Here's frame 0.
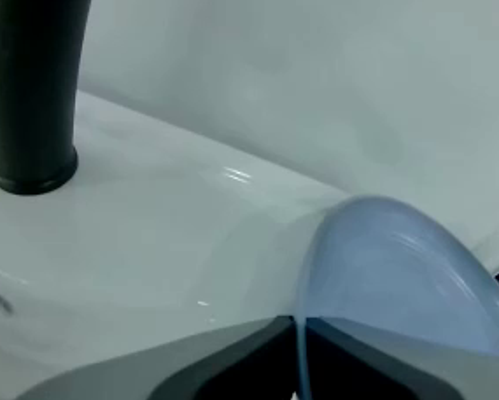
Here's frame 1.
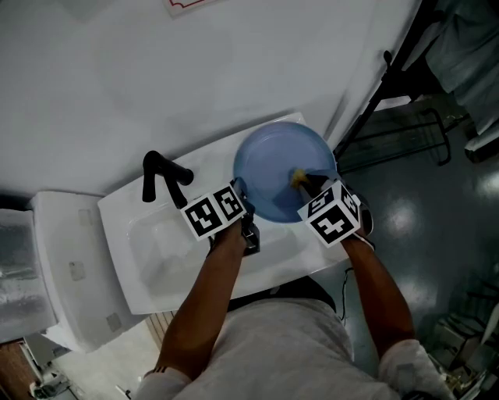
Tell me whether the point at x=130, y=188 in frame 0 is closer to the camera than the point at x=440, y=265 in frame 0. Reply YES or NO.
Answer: YES
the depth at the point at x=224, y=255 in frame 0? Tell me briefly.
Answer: Roughly 0.145 metres.
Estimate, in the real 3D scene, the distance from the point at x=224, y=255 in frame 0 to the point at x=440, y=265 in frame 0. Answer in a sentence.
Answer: My estimate is 0.188 metres.
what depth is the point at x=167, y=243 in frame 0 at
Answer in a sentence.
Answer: I'd estimate 0.134 metres.
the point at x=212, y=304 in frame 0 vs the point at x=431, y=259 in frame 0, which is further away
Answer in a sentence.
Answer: It would be the point at x=431, y=259 in frame 0.
